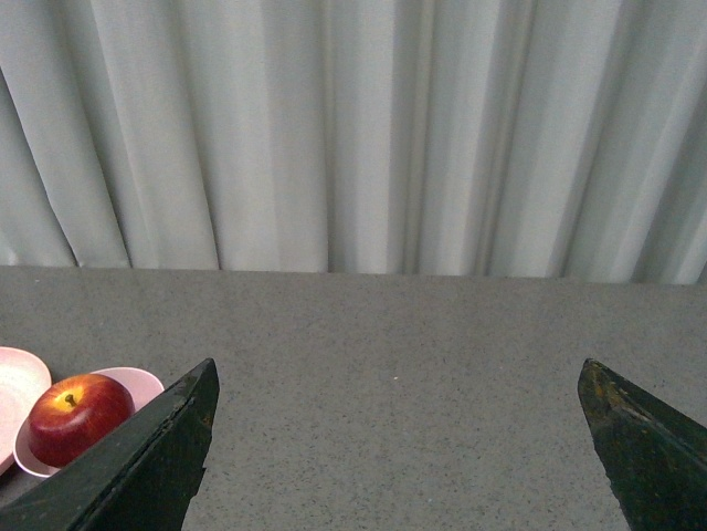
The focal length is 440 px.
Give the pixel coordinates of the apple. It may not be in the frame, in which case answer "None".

(77, 416)

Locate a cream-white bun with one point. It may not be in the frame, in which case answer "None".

None

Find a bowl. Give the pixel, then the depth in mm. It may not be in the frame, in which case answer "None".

(138, 383), 435 mm

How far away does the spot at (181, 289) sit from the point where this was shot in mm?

around 661 mm

